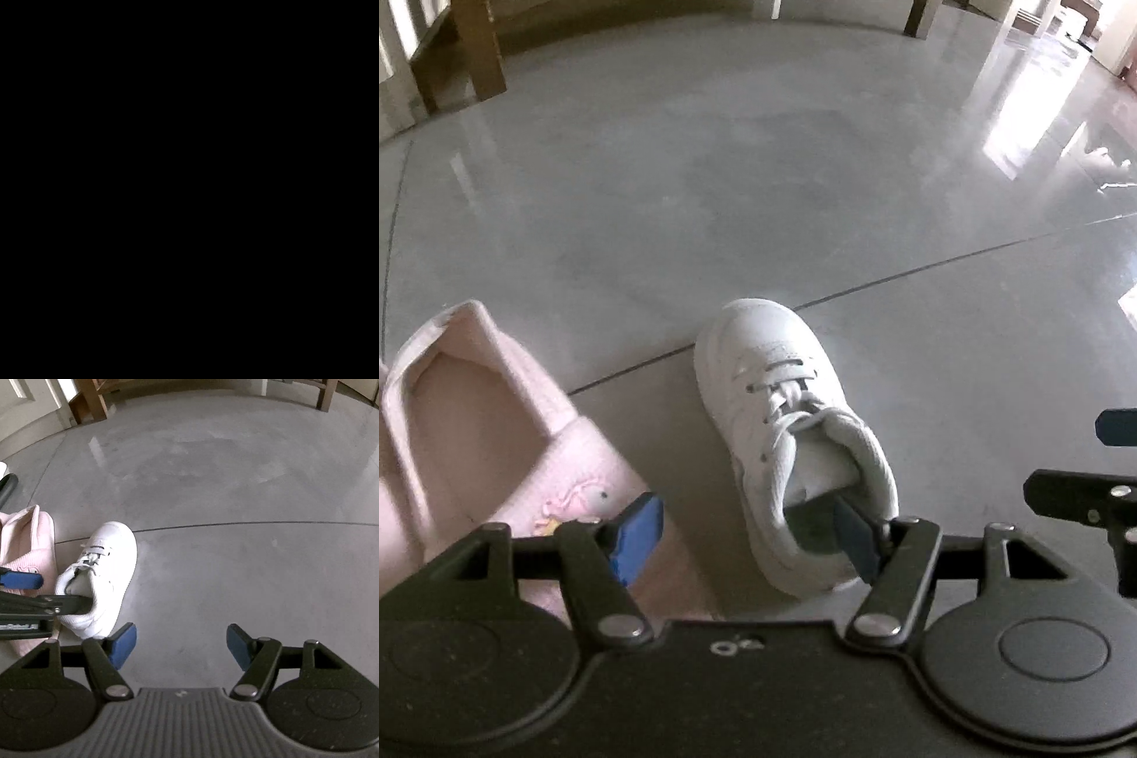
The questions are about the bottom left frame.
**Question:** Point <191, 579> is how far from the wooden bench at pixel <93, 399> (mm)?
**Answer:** About 528 mm

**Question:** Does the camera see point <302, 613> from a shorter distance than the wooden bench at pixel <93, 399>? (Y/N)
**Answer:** Y

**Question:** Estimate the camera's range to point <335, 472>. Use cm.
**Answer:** About 31.6 cm

